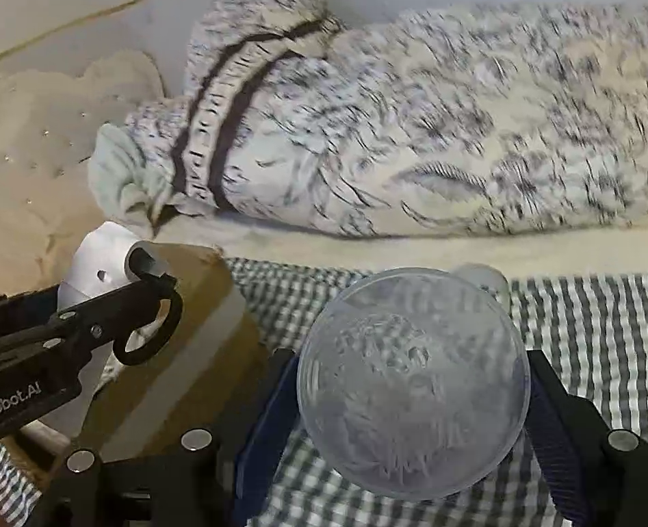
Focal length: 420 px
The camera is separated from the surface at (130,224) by 32.5 inches.
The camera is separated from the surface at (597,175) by 17.6 inches.
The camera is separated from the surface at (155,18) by 59.8 inches.
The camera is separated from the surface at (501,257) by 20.0 inches.
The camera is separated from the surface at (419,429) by 3.8 inches.
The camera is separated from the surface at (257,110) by 25.0 inches.
